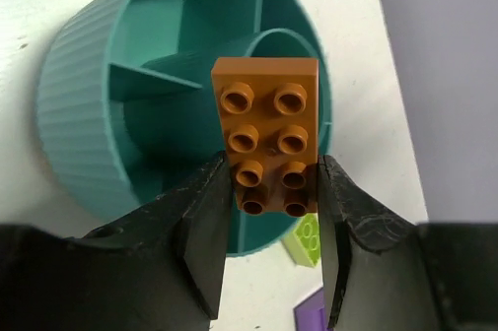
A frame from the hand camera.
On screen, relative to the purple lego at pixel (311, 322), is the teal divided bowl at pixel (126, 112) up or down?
up
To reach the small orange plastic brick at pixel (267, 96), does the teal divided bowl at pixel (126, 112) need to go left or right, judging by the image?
right
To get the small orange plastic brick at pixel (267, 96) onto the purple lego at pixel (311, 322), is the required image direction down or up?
down
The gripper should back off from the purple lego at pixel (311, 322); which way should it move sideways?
left
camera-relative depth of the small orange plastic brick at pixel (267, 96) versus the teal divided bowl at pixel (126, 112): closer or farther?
closer
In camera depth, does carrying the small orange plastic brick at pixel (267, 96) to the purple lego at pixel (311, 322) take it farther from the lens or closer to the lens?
farther
